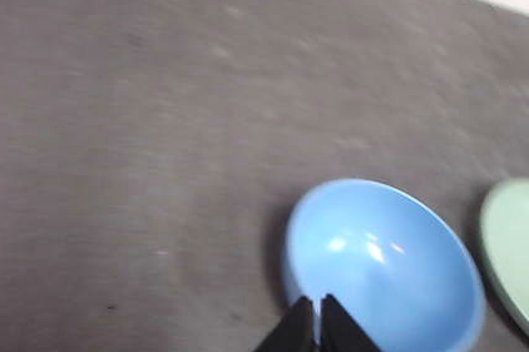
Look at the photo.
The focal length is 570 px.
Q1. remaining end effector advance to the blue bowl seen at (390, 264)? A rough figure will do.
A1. approximately 26 cm

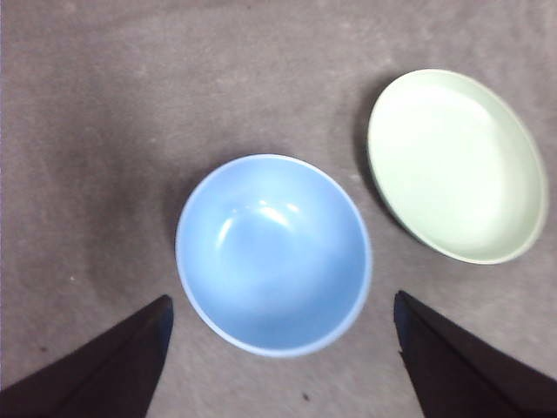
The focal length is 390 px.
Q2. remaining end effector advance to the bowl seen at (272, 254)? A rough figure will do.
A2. approximately 18 cm

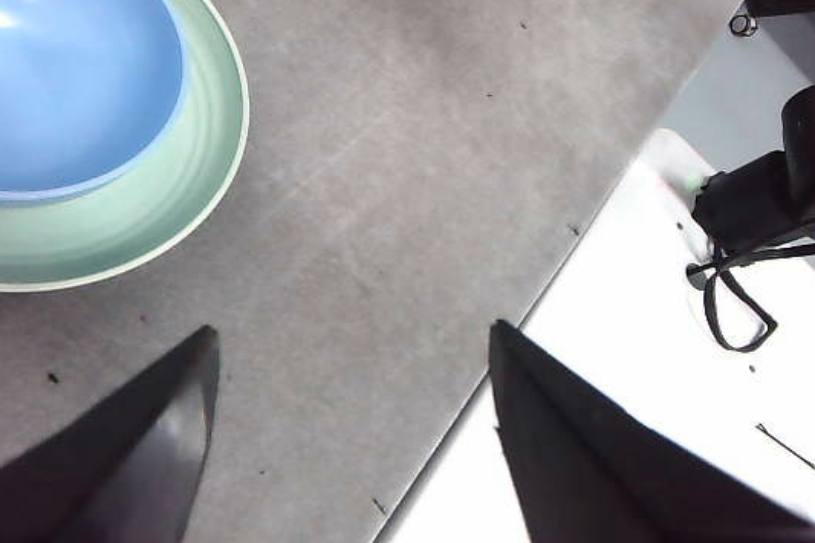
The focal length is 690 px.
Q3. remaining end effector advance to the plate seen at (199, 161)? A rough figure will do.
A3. approximately 20 cm

